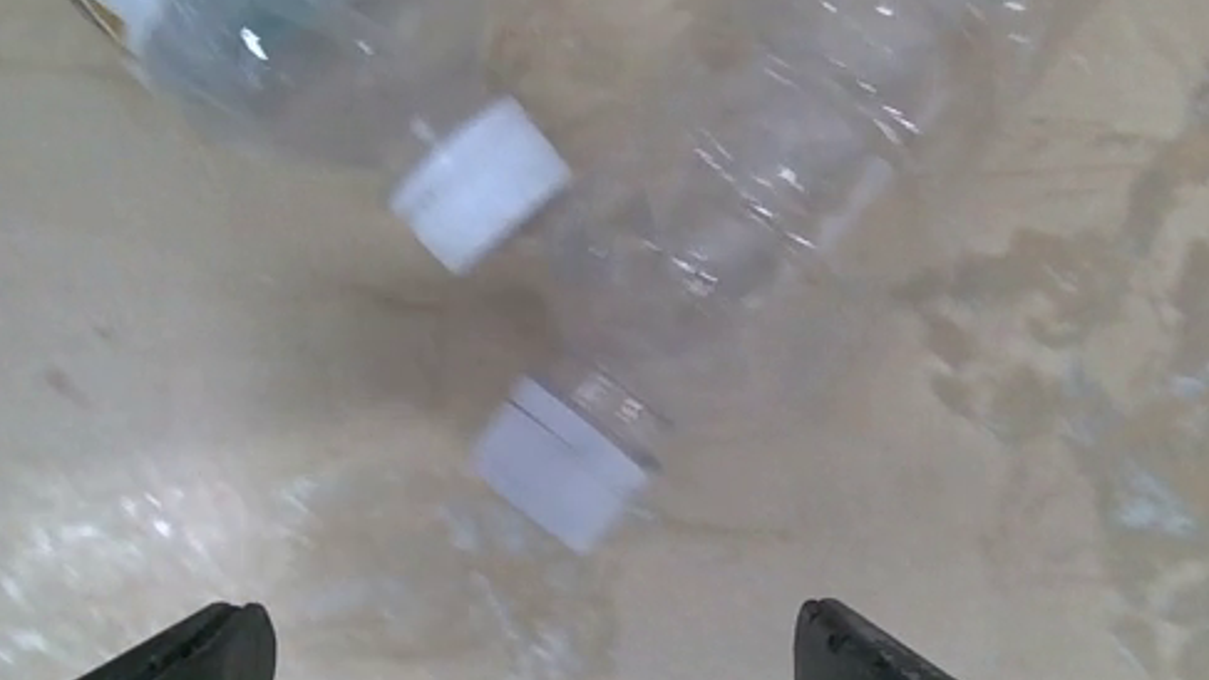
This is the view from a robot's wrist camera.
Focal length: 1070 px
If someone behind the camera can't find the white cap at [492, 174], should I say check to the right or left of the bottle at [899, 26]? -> Left.
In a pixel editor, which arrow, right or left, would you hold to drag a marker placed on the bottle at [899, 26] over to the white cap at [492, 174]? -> Left.
